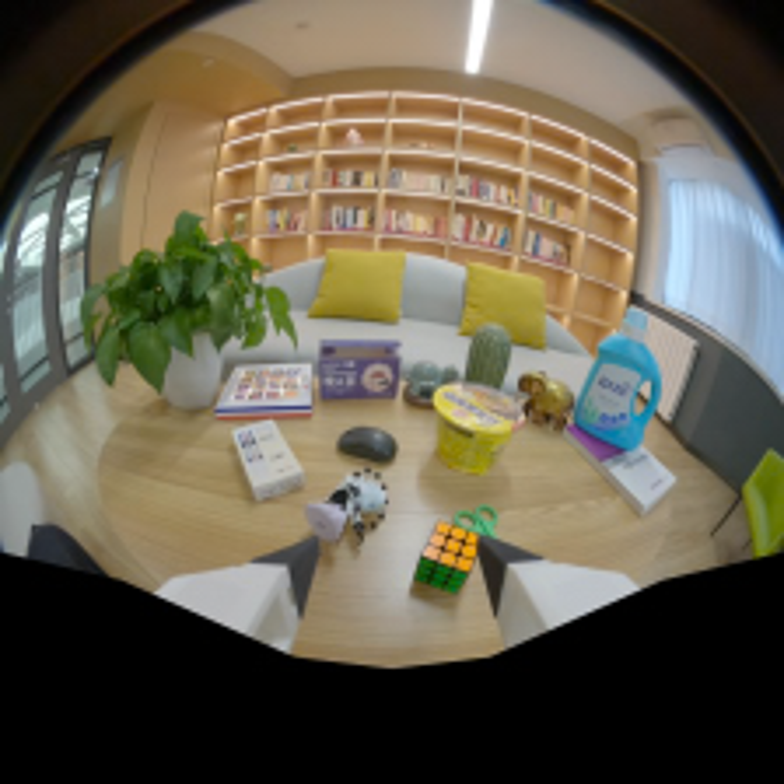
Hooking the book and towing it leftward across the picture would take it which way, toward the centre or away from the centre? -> Away from the centre
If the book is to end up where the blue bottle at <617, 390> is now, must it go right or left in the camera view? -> Right
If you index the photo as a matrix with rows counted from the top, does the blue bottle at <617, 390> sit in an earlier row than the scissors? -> Yes
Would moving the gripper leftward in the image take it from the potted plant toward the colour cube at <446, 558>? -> No
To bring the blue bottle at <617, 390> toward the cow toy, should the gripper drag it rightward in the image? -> No
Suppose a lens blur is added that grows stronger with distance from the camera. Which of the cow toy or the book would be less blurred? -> The cow toy
